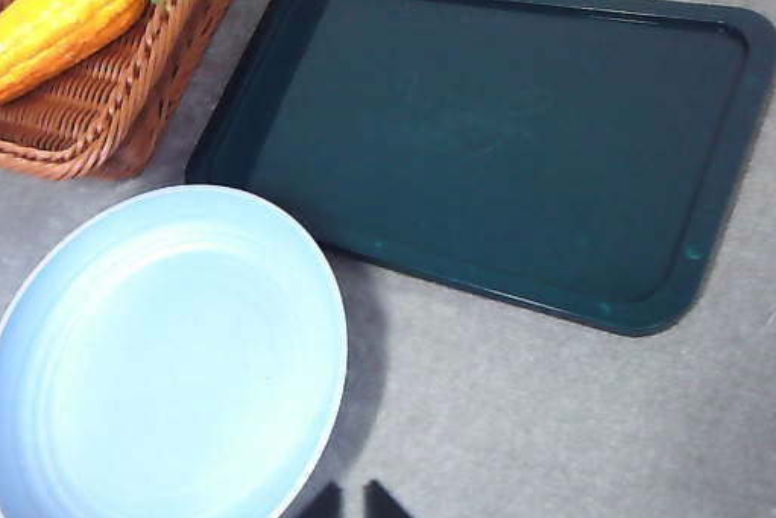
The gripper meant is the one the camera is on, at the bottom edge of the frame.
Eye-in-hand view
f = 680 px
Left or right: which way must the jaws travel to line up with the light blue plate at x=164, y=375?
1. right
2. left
2

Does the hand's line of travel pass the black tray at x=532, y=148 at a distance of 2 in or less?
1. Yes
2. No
2

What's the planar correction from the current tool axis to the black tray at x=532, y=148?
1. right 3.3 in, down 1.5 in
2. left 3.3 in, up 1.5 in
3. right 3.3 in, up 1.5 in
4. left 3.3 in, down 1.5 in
3

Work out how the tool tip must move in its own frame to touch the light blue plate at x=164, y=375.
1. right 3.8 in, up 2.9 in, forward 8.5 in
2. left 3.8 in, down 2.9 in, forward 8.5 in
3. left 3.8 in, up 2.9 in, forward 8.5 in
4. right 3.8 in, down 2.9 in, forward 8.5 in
2

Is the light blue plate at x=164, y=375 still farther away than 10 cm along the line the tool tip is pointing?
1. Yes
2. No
1

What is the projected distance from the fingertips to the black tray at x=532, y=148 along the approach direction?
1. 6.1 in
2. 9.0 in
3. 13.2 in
2

